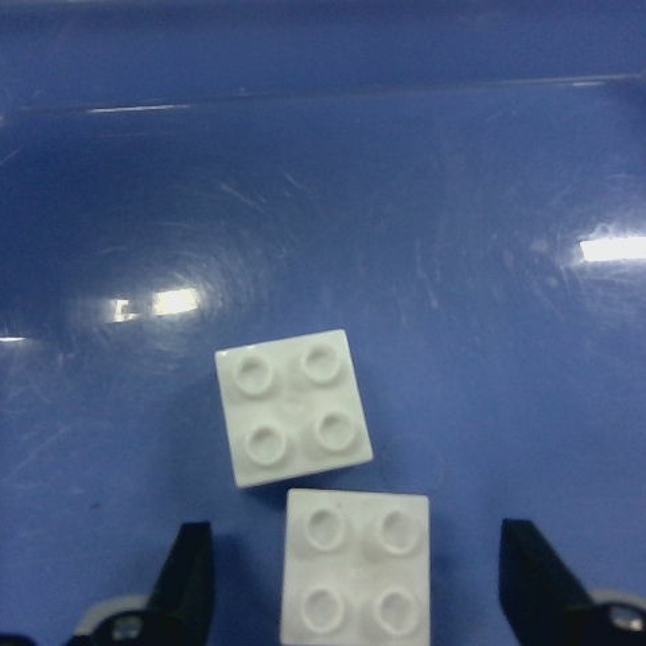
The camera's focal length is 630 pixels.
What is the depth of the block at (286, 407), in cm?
14.8
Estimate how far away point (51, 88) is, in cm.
18.0
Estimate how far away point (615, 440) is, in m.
0.170
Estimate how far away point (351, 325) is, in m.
0.174
